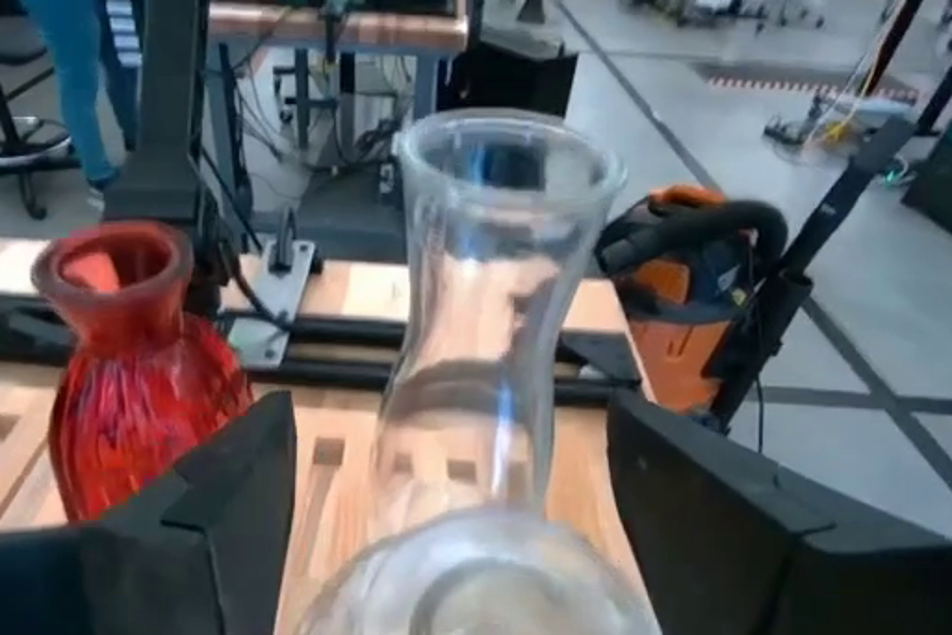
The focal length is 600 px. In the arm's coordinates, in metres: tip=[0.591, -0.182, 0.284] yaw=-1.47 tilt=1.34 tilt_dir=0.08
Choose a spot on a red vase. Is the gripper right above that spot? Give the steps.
Red vase: pixel (136, 372)
Spot straight below the gripper: below the image
Error right in the image: about -0.075 m
Error up in the image: about 0.043 m
Image right, in the arm's axes = (cos(yaw), sin(yaw)) = (cos(-1.47), sin(-1.47)) = (0.101, -0.995)
Image up, in the arm's axes = (-sin(yaw), cos(yaw)) = (0.995, 0.101)
Move = error right * image right + error up * image up = -0.075 * (0.101, -0.995) + 0.043 * (0.995, 0.101) = (0.035, 0.079) m
New position = tip + move = (0.591, -0.182) + (0.035, 0.079) = (0.626, -0.103) m
Distance to move = sqrt(0.035^2 + 0.079^2) = 0.086 m
Lined up (within 0.02 m)? 0.086 >= 0.02, so no
